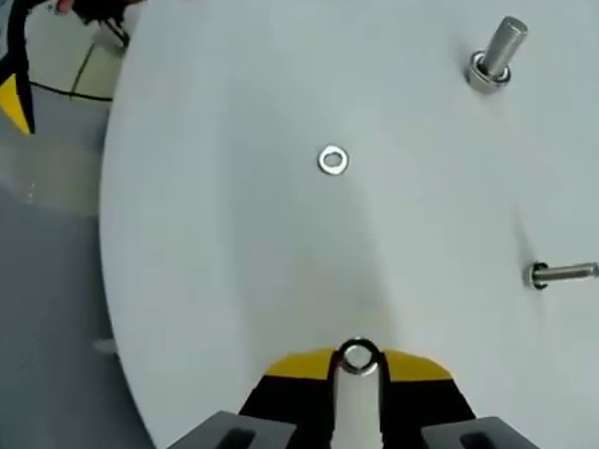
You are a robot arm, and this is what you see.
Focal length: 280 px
farther from viewpoint the white table at pixel (231,290) vs the small silver metal washer at pixel (360,356): the white table
the spot at pixel (301,222) z-depth: 16.8 centimeters
farther-by the spot at pixel (151,91) vs the spot at pixel (385,261): 6.4 centimeters
measured depth of the spot at pixel (469,402): 12.6 centimeters
the spot at pixel (344,44) observed depth: 19.4 centimeters
